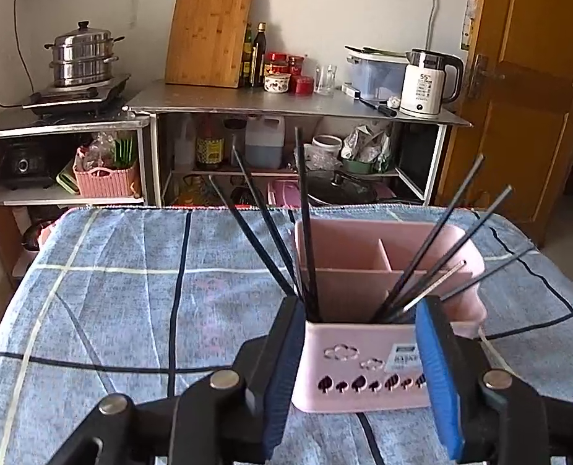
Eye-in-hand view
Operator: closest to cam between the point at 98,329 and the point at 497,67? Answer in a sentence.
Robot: It's the point at 98,329.
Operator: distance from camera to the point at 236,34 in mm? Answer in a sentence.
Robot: The camera is 1342 millimeters from the point at 236,34.
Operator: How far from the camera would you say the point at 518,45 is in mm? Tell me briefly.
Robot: Estimated at 1190 millimeters.
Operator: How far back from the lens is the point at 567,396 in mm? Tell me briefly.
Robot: Estimated at 287 millimeters.
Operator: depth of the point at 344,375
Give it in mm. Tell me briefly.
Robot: Somewhere near 285 millimeters.
